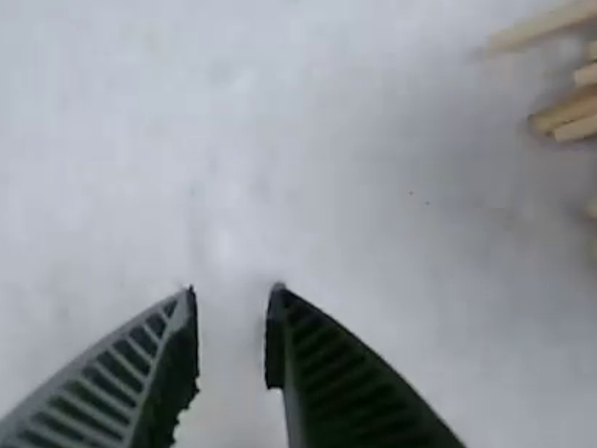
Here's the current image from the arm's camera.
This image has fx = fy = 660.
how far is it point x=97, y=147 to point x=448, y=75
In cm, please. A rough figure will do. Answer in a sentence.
distance from point x=97, y=147 to point x=448, y=75 is roughly 11 centimeters
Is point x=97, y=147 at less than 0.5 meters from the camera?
yes
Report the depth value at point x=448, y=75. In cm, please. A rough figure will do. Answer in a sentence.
Point x=448, y=75 sits 17 centimeters from the camera.
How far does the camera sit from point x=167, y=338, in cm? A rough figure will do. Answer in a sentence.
Point x=167, y=338 lies at roughly 12 centimeters from the camera.
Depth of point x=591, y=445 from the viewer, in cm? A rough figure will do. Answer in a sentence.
The camera is separated from point x=591, y=445 by 14 centimeters.
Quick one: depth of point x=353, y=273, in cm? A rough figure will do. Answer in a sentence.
The depth of point x=353, y=273 is 16 centimeters.
